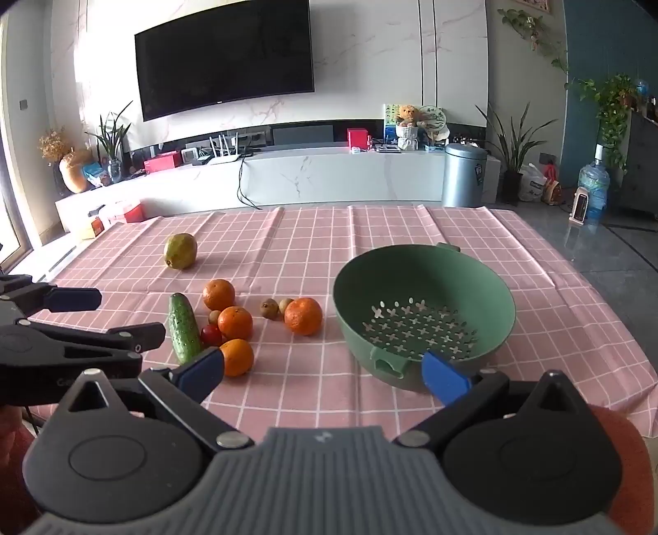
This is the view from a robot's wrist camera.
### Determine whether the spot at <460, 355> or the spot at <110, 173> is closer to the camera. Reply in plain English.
That's the spot at <460, 355>.

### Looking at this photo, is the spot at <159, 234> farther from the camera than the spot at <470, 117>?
no

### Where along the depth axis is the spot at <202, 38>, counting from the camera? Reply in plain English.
About 135.4 cm from the camera.

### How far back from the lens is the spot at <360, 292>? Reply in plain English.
Estimated at 36.8 cm.

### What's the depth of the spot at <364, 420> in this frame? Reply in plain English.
26.7 cm or so.

